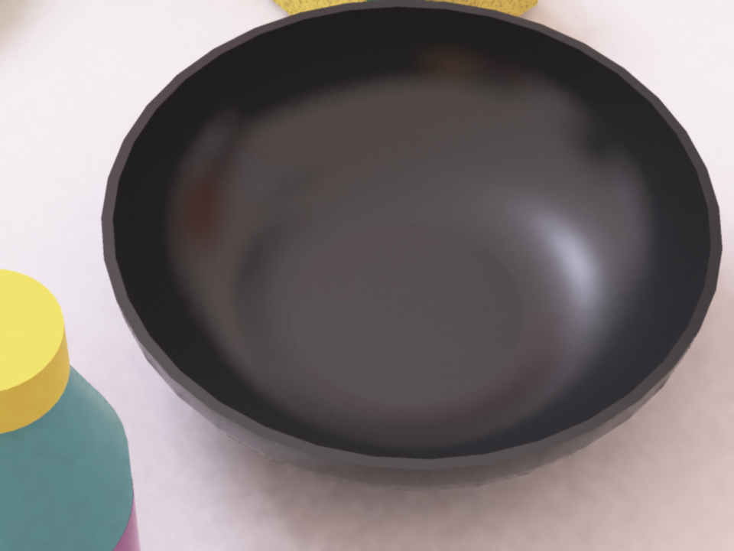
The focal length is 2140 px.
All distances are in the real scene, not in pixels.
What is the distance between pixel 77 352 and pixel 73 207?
0.172 ft

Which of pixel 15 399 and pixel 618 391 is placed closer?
pixel 15 399

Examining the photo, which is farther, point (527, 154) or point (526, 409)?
point (527, 154)

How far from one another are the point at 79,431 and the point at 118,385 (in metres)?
0.153

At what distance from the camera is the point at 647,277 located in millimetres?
576

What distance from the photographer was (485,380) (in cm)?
57.1

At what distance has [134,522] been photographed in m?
0.453

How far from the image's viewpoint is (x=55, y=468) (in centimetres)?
41.6

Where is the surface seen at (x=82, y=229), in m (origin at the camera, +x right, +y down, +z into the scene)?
(-0.081, -0.013, 0.607)

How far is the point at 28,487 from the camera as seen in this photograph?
415 millimetres

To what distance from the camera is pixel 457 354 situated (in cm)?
57.6

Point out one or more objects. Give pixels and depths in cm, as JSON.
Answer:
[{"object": "bowl", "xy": [410, 242], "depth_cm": 60.1}]

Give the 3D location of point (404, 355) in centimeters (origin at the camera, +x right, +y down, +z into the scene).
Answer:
(1.0, 2.1, 57.6)

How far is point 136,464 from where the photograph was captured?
0.556 m

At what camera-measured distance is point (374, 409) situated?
0.564 meters

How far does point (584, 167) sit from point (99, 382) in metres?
0.148

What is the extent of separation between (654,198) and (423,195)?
6.8cm

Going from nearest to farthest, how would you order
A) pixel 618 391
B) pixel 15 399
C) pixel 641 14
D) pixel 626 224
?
pixel 15 399, pixel 618 391, pixel 626 224, pixel 641 14
